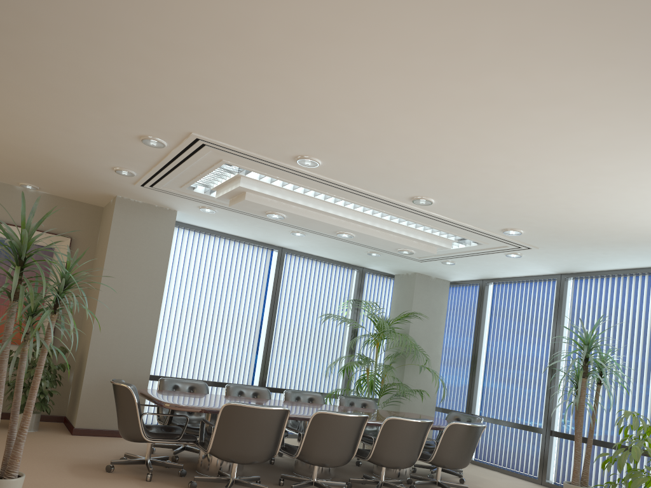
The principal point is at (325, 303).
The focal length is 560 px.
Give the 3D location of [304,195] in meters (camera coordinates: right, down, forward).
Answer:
(-0.23, -1.17, 6.03)

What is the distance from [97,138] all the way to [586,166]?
4199mm

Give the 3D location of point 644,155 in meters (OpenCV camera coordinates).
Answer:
(2.24, -1.04, 3.94)

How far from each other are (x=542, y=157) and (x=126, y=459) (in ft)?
15.7

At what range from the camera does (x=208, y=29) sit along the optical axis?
3.11 meters

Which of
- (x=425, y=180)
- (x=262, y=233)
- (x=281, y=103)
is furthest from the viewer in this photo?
(x=262, y=233)

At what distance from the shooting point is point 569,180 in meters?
4.59

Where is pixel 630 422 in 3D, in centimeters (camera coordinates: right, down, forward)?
(388, 151, 714)

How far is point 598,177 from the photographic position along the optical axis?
444 cm

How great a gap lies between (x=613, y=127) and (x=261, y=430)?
11.7 ft

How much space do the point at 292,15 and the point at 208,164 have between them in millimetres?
2748

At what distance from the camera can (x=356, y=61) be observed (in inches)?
127

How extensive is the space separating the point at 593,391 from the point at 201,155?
5.97 meters

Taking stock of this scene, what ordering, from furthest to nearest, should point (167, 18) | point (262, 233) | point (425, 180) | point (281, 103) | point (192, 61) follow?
1. point (262, 233)
2. point (425, 180)
3. point (281, 103)
4. point (192, 61)
5. point (167, 18)

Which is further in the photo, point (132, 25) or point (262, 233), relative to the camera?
point (262, 233)

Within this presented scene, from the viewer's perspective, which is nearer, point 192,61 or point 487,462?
point 192,61

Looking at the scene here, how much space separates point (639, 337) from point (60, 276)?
6853 millimetres

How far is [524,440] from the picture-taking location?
332 inches

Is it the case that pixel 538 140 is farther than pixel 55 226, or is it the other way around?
pixel 55 226

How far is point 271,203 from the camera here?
5.99 m

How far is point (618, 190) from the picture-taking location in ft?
15.3

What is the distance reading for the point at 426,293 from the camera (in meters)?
9.81

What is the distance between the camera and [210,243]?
28.2 feet
